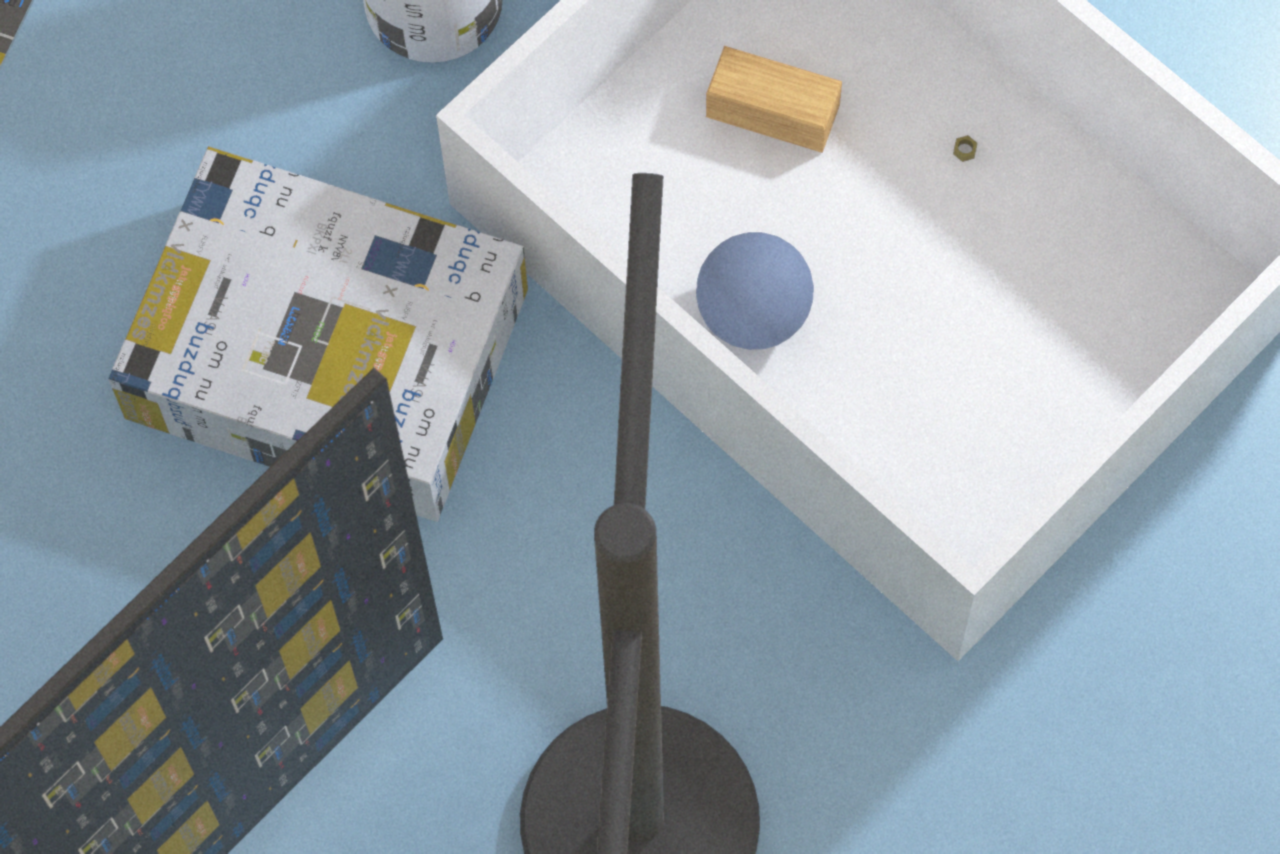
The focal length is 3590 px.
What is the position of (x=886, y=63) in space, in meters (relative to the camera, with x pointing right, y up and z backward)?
(0.145, 0.214, -2.115)

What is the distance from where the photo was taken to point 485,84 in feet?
6.507

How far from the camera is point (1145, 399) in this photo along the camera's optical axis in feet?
6.278

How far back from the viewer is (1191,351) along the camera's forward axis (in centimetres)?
192.3

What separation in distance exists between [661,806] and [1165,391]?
348 mm

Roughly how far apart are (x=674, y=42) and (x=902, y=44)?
13.5 cm

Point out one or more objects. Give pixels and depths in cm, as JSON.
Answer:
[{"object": "ball", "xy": [754, 290], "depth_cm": 199.6}, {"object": "nut", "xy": [965, 155], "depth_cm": 208.6}]

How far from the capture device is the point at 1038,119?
210.1cm

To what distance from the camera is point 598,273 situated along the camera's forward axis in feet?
6.446

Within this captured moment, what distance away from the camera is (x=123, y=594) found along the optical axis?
2.008 meters

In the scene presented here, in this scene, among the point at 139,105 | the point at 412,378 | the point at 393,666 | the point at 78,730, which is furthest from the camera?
the point at 139,105

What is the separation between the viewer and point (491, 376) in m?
2.042

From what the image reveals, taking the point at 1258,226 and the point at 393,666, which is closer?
the point at 393,666

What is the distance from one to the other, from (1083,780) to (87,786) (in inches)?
23.97

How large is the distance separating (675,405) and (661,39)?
0.760 feet

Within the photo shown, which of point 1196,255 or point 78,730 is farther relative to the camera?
point 1196,255

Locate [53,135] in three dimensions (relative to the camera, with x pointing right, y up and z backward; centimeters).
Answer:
(-34.5, 17.1, -210.8)

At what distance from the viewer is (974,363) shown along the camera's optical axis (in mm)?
2047
